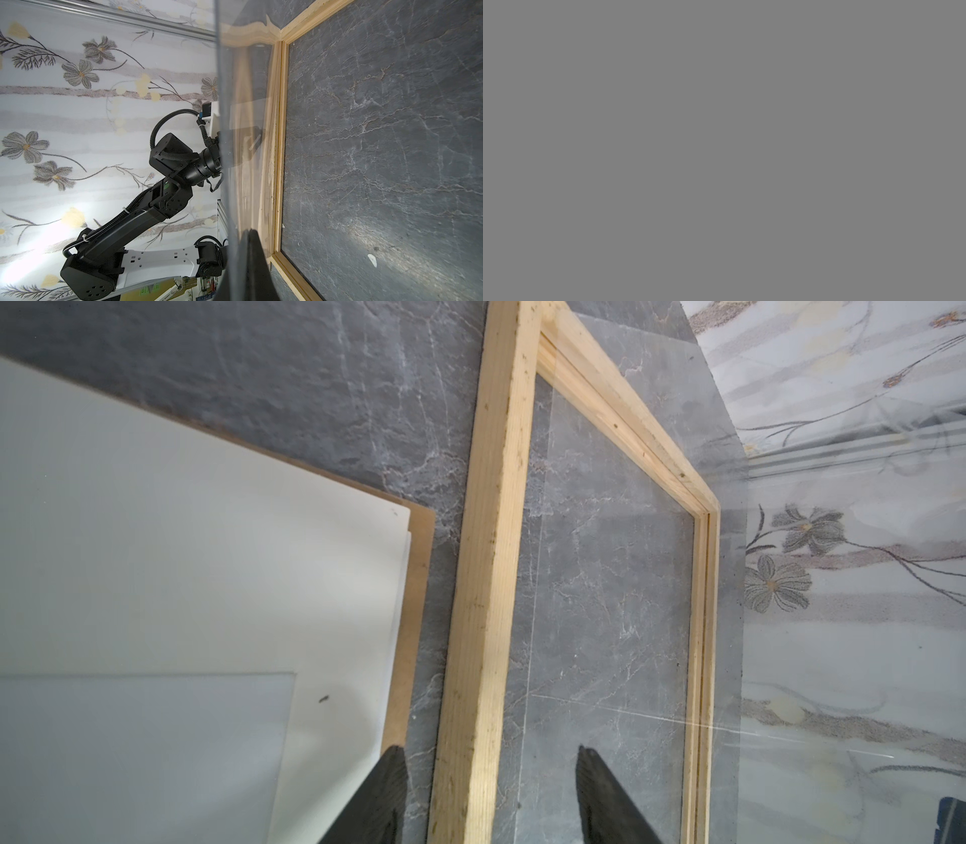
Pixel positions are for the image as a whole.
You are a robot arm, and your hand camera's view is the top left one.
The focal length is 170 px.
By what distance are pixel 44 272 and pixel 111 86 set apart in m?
0.701

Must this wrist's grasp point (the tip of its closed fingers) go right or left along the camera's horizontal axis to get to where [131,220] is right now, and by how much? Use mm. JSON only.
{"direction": "left", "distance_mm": 251}

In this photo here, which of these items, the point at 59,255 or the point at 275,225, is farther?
the point at 59,255

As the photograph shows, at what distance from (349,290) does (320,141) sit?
0.190 meters

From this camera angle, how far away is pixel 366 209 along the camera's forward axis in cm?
20.2

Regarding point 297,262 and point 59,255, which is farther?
point 59,255

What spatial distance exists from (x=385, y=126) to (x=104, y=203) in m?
0.923

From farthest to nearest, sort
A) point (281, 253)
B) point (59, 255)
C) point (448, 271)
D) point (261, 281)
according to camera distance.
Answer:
1. point (59, 255)
2. point (281, 253)
3. point (448, 271)
4. point (261, 281)

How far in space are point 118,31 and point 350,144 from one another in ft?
2.794

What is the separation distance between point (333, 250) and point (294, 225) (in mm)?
85

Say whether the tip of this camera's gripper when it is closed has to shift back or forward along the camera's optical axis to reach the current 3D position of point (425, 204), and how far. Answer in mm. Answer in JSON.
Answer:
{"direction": "forward", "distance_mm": 60}

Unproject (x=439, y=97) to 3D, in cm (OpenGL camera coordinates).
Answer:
(16.3, 3.7, -14.4)

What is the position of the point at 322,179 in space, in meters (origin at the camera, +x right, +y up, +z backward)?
(0.115, -0.050, -0.259)

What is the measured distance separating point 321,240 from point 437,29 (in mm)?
265

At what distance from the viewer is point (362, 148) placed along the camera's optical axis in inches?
8.03

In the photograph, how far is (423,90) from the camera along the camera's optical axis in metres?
0.153

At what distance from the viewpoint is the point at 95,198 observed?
0.680 meters

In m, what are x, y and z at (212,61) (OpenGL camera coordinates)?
(-0.163, 0.361, -0.790)

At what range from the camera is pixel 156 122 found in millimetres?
733

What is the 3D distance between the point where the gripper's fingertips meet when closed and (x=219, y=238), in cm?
85.5

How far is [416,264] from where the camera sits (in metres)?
0.161

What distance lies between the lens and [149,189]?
410 mm

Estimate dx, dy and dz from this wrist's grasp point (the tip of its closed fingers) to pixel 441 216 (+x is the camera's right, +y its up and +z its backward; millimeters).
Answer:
(166, -8, -51)

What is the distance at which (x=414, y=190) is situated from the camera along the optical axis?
161 mm

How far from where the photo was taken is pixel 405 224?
168 mm

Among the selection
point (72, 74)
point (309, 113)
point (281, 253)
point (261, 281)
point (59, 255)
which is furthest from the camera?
point (59, 255)
